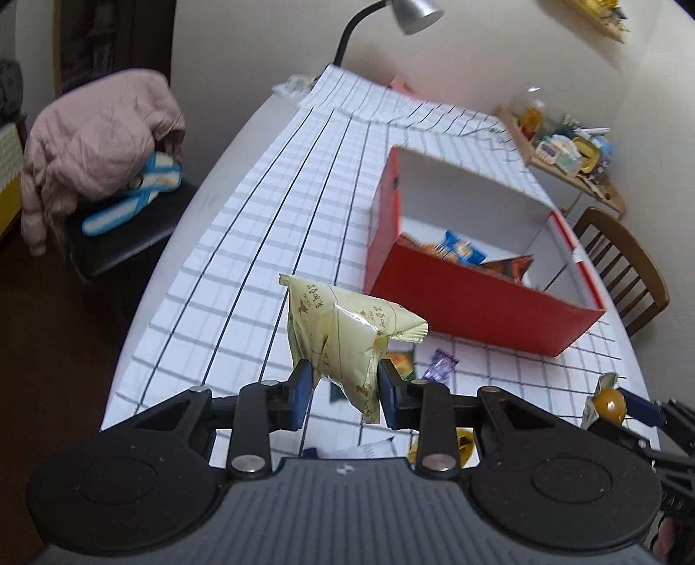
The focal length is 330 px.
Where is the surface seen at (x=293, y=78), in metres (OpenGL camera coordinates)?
(-0.155, 0.648, -0.847)

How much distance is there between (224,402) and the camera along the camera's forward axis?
0.095 metres

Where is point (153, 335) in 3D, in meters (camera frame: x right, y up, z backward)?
(-0.179, -0.044, -0.267)

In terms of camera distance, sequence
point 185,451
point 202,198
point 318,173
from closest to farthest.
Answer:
point 185,451 < point 202,198 < point 318,173

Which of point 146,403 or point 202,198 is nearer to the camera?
point 146,403

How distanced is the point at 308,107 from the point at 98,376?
1071 millimetres

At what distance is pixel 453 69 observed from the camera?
933 mm

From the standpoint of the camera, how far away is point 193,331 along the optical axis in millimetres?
283

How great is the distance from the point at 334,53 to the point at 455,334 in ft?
3.418

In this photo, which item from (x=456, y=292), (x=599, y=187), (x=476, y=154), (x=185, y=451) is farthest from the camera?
(x=599, y=187)

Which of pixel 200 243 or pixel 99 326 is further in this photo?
pixel 99 326

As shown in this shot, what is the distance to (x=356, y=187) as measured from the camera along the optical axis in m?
0.508

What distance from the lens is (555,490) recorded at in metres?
0.043

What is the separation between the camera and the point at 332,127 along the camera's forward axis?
655mm

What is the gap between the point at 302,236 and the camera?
0.400 m

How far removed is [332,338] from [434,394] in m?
0.058

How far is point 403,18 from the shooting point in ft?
2.055

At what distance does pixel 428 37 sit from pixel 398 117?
0.427 metres

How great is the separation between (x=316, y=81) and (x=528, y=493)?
1.047m

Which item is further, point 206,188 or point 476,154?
point 476,154

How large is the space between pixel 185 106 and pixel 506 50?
1.248 m

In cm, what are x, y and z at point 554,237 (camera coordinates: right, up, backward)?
(31.8, 7.8, -41.2)

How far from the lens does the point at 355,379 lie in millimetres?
135
